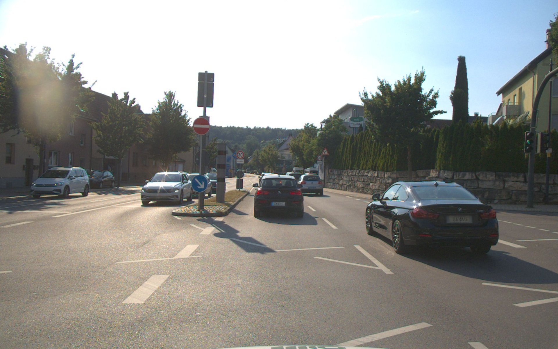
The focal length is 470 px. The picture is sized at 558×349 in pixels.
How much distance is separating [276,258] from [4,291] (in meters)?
4.24

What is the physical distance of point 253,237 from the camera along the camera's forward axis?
36.5 ft

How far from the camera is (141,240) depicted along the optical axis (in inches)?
415

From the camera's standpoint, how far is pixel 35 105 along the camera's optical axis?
27.4 meters

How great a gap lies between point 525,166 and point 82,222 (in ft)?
69.7

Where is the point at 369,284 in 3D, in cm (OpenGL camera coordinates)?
(122, -151, -662)

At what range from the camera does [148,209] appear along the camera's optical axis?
62.9ft

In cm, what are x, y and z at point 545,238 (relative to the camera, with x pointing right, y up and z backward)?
(629, -153, -1127)

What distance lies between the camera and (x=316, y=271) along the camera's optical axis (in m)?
7.46

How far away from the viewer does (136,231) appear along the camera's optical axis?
12.0 meters

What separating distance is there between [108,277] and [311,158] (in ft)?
168

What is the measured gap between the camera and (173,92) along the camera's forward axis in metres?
61.4

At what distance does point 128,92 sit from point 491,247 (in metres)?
41.3

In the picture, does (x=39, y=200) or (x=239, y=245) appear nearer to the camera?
(x=239, y=245)

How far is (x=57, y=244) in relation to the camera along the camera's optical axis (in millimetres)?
9926

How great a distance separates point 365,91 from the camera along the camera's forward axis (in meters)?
31.7

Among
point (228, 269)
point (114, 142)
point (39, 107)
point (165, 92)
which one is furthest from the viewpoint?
point (165, 92)

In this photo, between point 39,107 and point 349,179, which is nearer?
point 39,107

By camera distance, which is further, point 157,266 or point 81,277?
point 157,266

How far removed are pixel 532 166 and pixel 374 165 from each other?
1460 cm

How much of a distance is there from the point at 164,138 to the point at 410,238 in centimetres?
5264

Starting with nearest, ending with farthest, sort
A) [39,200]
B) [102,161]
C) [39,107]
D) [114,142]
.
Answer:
1. [39,200]
2. [39,107]
3. [114,142]
4. [102,161]

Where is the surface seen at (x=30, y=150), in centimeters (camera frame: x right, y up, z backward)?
(-1921, 150, -3567)
